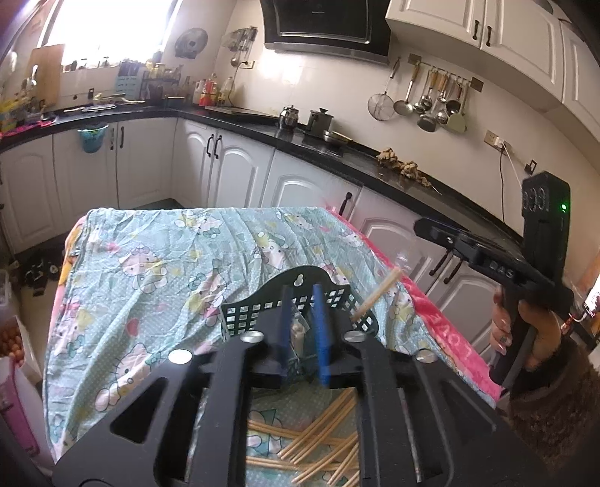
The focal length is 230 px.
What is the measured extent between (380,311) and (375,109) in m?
1.10

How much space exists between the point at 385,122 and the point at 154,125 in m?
1.35

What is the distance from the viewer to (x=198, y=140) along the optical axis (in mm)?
1139

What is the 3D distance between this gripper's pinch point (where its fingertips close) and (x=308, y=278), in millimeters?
128

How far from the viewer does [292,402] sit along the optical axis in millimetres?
251

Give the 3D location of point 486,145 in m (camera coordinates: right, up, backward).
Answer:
(0.972, 0.483, -0.832)

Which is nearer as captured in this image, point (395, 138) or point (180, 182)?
point (395, 138)

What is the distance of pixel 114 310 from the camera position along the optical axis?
264mm

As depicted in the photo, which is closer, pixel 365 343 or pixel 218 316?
pixel 365 343

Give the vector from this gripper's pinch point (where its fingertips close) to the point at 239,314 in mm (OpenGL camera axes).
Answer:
(-66, -48, -108)

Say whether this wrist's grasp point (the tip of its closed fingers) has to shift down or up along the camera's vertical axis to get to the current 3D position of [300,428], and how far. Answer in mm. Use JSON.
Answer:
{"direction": "down", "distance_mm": 206}

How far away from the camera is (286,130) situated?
1118 mm

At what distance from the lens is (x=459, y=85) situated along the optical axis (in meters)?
0.79

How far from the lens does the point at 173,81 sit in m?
1.31

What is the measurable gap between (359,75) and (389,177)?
0.78m

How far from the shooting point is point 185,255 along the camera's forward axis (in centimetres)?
42.1

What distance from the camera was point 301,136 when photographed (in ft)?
3.50

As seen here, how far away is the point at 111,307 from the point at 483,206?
4.866 feet

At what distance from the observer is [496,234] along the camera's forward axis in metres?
0.76

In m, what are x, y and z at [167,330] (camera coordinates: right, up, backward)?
(-0.196, -0.136, -0.281)

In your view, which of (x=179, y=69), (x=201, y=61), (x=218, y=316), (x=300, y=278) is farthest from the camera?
(x=201, y=61)

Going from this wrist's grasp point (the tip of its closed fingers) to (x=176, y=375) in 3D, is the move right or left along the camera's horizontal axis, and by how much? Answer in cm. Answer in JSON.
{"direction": "left", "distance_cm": 4.2}

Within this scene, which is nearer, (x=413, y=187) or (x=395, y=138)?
(x=413, y=187)

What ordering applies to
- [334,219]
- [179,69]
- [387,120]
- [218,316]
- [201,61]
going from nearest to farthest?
1. [218,316]
2. [334,219]
3. [387,120]
4. [179,69]
5. [201,61]

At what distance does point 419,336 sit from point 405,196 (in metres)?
0.44

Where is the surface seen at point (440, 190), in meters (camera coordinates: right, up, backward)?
(0.726, 0.250, -1.018)

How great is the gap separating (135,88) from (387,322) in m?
2.03
